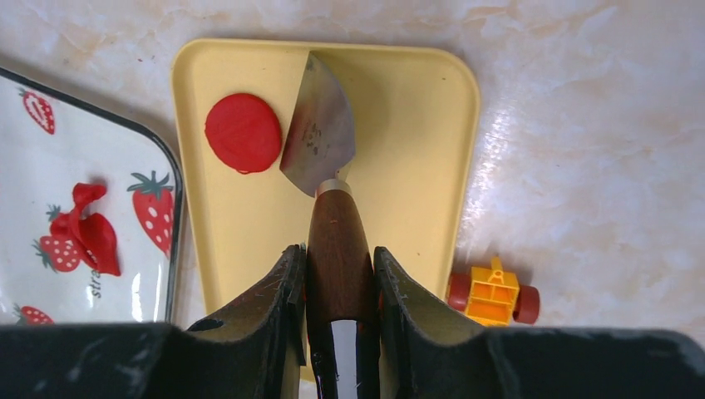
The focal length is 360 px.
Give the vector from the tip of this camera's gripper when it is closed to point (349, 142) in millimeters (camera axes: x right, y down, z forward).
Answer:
(2, -54, 55)

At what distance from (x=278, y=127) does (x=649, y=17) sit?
9.15 inches

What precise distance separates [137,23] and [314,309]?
0.898ft

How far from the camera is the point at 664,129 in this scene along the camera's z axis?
210mm

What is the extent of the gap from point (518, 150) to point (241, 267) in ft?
0.83

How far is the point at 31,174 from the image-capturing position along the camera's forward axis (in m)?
0.35

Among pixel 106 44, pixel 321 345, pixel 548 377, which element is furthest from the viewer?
pixel 106 44

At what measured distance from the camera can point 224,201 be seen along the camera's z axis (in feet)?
1.01

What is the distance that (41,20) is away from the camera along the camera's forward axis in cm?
28.6

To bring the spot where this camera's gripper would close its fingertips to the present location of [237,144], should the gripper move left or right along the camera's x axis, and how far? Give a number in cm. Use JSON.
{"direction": "left", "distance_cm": 8.5}

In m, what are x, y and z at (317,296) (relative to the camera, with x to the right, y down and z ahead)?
(-0.011, 0.030, 0.114)

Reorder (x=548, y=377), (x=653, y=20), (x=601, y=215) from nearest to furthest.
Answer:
(x=548, y=377) < (x=653, y=20) < (x=601, y=215)

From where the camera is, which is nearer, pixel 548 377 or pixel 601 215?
pixel 548 377

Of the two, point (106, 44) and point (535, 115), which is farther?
point (106, 44)

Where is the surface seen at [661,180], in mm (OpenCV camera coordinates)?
(192, -13, 221)

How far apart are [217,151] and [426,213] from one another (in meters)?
0.17

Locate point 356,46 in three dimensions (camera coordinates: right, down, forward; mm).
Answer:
(2, -98, 227)

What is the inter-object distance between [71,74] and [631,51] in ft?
1.33

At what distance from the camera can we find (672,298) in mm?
247

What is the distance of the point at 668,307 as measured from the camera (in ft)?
0.82

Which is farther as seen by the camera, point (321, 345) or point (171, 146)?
point (171, 146)

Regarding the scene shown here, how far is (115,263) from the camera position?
1.221ft

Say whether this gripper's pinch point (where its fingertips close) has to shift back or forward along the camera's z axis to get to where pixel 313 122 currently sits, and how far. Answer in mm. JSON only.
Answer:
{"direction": "forward", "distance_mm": 80}

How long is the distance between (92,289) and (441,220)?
1.292 feet

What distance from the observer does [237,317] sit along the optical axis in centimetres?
7.4

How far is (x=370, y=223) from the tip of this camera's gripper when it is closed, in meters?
0.13

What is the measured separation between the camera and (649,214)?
0.23 m
